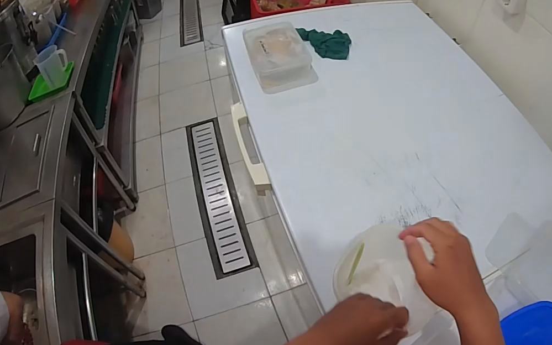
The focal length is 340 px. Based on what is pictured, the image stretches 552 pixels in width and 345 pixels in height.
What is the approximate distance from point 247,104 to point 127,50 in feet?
6.589

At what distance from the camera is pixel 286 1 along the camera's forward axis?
7.150ft

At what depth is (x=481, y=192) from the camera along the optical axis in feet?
2.377

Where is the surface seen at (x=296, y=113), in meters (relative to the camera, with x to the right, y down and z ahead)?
(0.052, -0.156, 0.902)

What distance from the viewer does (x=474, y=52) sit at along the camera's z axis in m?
1.103

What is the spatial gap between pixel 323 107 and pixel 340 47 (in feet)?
0.950

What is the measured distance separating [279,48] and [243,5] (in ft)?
5.286

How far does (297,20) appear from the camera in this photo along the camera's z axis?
47.05 inches

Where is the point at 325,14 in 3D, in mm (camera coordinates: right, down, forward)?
(164, -623, 1230)

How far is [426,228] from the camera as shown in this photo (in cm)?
38.9

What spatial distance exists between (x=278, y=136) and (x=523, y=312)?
2.299ft

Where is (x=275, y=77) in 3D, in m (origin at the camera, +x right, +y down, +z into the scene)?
(-0.010, -0.270, 0.957)

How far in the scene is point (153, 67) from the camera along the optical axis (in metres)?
2.682

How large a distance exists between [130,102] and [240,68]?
1.510 meters

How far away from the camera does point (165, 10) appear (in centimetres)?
331.9

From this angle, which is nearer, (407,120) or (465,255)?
(465,255)

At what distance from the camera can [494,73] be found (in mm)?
1029

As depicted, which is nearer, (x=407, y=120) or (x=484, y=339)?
(x=484, y=339)

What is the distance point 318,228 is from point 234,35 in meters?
0.725

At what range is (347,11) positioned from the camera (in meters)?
1.233
